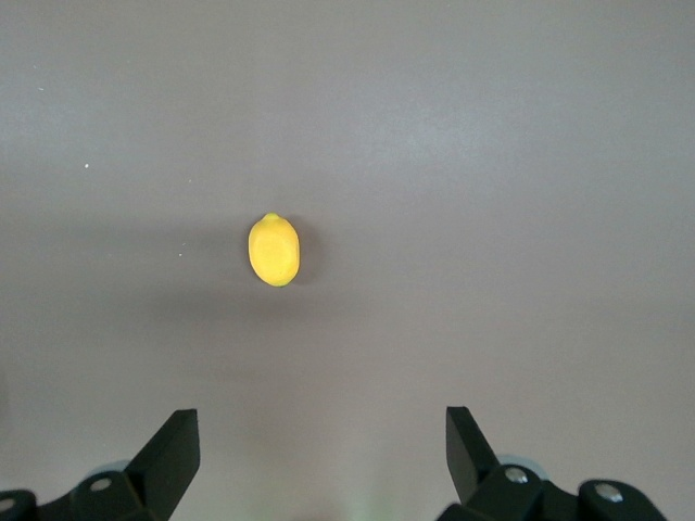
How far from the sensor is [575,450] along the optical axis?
2.012 feet

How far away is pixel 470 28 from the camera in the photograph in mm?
496

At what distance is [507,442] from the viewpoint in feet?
2.001

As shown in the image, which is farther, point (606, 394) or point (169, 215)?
point (606, 394)

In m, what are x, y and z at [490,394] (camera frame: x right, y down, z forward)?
(0.199, 0.188, 0.594)

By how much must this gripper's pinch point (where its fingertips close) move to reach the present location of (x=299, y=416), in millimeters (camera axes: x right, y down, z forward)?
(-62, 161, 437)

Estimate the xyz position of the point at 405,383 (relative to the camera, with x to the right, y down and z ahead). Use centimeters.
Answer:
(7.8, 17.1, 59.1)

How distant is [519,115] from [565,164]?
0.086 m

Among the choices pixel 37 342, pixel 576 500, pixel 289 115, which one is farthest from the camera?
pixel 37 342

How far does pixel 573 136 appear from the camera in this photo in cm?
52.1

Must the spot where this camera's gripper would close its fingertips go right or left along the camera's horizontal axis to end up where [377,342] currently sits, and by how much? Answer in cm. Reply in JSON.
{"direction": "right", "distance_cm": 4.8}

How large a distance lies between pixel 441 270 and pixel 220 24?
1.336ft

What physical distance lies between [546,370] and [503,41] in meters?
0.436

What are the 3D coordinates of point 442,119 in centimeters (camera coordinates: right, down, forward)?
(11.4, -17.6, 51.8)

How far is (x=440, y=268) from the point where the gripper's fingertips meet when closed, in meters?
0.417

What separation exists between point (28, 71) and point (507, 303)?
2.202 feet

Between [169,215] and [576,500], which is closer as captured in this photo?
[576,500]

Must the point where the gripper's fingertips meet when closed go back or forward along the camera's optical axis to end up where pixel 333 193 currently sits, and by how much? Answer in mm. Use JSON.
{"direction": "forward", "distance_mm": 373}

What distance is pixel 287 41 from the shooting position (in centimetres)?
49.9

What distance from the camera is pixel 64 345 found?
57.9 cm

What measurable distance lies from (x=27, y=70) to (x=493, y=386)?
2.385 ft

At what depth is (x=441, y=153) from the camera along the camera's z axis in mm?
526

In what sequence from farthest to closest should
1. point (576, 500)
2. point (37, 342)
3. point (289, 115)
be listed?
point (37, 342) → point (289, 115) → point (576, 500)

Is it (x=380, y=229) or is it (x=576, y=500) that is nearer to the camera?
(x=576, y=500)

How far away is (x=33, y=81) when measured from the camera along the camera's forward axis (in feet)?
1.669

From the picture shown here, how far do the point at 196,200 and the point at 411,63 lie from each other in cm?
31.7

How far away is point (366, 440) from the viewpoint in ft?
1.999
